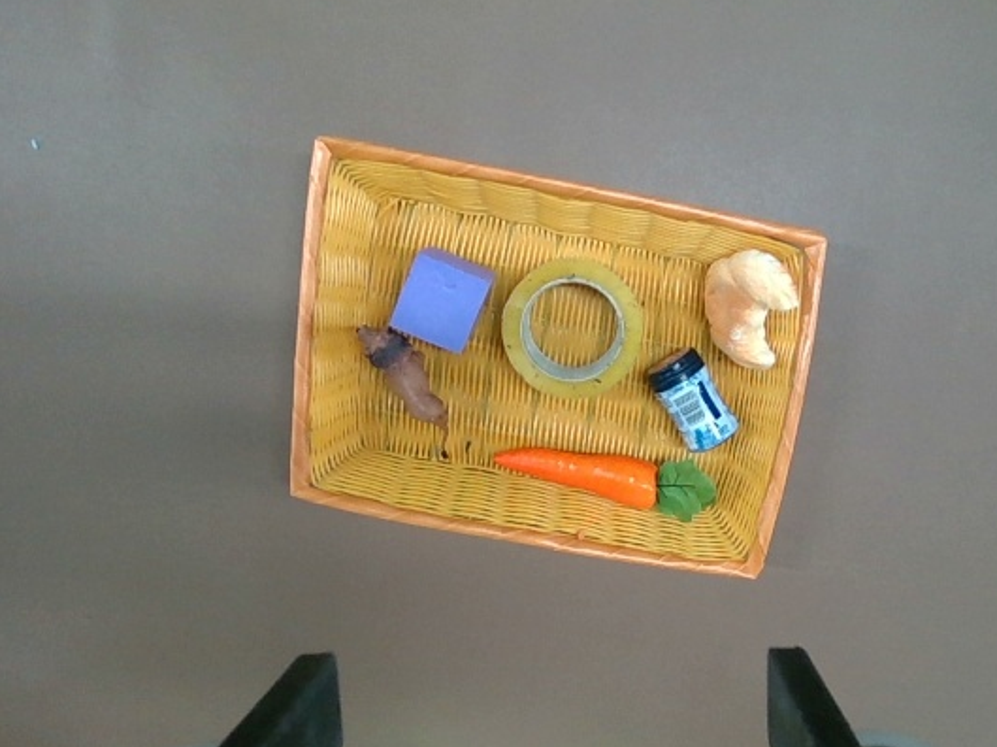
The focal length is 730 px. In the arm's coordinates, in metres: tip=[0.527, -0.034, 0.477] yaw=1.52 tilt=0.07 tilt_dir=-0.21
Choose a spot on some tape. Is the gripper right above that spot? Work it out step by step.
Tape: pixel (564, 381)
Spot straight below the gripper: (591, 364)
Offset right in the picture ≈ -0.022 m
Offset up in the picture ≈ -0.010 m
Picture right, in the arm's axes = (cos(yaw), sin(yaw)) = (cos(1.52), sin(1.52)) = (0.051, 0.999)
Picture up, in the arm's axes = (-sin(yaw), cos(yaw)) = (-0.999, 0.051)
Move = offset right × picture right + offset up × picture up = -0.022 × (0.051, 0.999) + (-0.010) × (-0.999, 0.051) = (0.009, -0.022) m
Target = tip + move = (0.527, -0.034) + (0.009, -0.022) = (0.536, -0.056) m
Length of the move = √(0.009² + (-0.022)²) = 0.024 m
Lined up (within 0.02 m)? 0.024 ≥ 0.02, so no
